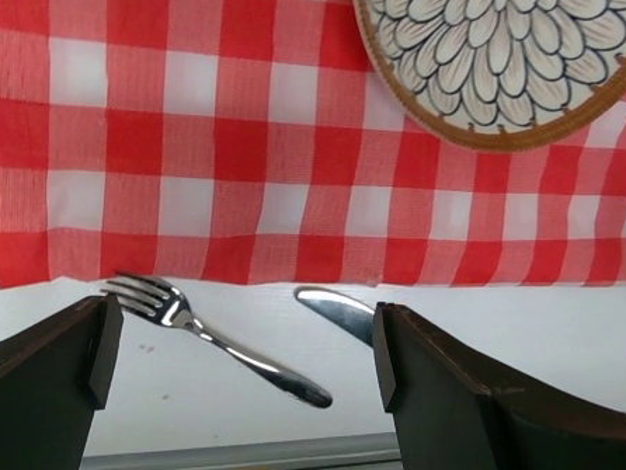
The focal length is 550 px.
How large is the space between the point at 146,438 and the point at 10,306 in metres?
0.130

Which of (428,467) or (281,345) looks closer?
(428,467)

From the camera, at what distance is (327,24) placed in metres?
0.298

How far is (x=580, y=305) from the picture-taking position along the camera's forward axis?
1.473 ft

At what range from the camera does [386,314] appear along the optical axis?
0.488 feet

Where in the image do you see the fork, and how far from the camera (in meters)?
(216, 343), 0.344 meters

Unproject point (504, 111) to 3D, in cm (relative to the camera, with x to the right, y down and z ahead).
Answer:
(11.1, -7.2, 33.4)

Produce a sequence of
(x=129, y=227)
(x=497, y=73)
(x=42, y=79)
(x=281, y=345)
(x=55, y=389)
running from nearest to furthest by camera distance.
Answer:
1. (x=55, y=389)
2. (x=42, y=79)
3. (x=129, y=227)
4. (x=497, y=73)
5. (x=281, y=345)

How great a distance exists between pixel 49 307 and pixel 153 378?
0.265ft

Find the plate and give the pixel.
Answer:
(518, 14)

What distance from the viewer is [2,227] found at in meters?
0.257

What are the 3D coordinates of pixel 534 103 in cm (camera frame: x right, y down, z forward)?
(13.0, -7.8, 33.8)

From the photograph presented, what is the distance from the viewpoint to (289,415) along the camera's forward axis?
394 millimetres

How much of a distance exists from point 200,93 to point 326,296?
0.155 metres

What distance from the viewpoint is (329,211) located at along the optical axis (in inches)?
12.87

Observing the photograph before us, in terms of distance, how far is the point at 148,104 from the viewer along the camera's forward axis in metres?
0.278

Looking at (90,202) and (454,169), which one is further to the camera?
(454,169)

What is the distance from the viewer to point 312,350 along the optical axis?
14.89 inches

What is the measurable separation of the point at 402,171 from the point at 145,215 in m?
0.154
